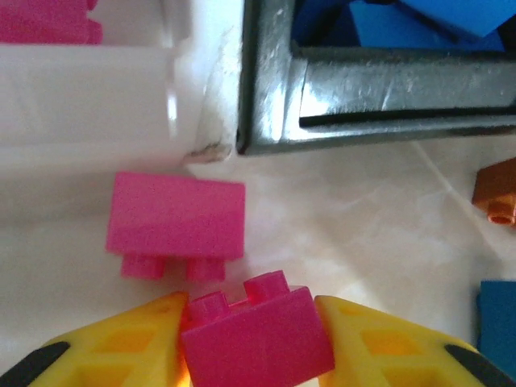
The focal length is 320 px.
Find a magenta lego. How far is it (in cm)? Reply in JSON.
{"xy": [258, 343], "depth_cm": 7.0}
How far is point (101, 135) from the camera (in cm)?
7.2
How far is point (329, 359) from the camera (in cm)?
7.1
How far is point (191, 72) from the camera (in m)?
0.07
